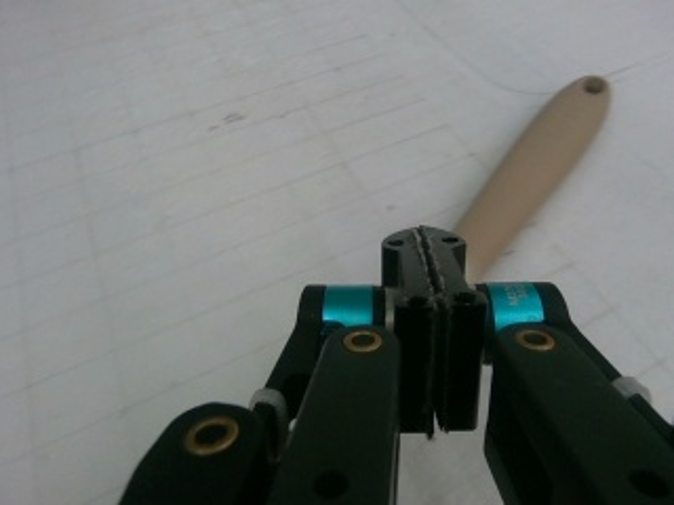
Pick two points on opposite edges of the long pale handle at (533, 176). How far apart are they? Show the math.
Physical size ≈ 2.2 cm
Edge pixels: (505, 155), (550, 190)
Apparent size = √((550 − 505)² + (190 − 155)²) = 57 px
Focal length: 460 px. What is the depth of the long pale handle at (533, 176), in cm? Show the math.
Depth = focal length × physical size ÷ apparent size = 460 × 2.2 ÷ 57 = 17.8 cm
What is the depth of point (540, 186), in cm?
16.9
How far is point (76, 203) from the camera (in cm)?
17.0
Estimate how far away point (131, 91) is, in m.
0.208
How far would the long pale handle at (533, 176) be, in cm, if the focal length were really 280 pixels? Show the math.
Depth = focal length × physical size ÷ apparent size = 280 × 2.2 ÷ 57 = 10.8 cm
